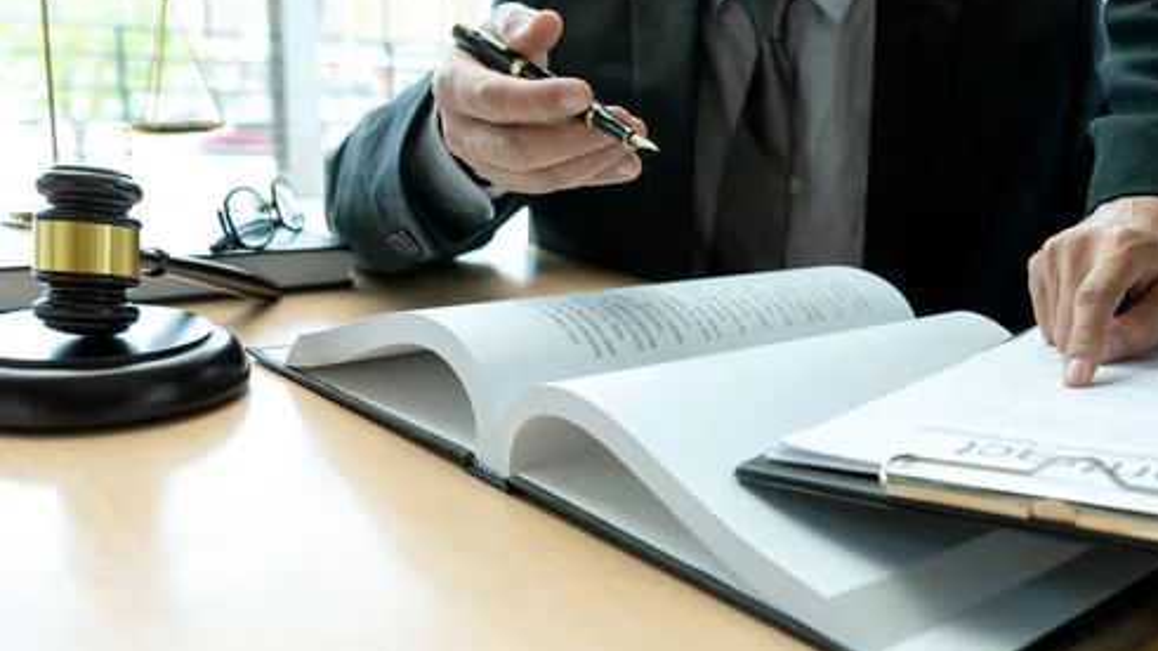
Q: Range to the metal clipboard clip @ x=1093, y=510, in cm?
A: The depth is 63.3 centimetres.
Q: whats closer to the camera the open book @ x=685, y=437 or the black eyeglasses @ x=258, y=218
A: Going with the open book.
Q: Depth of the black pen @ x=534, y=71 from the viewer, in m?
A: Around 0.999 metres.
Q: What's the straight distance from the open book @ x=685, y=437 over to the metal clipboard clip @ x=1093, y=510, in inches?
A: About 7.1 inches apart.
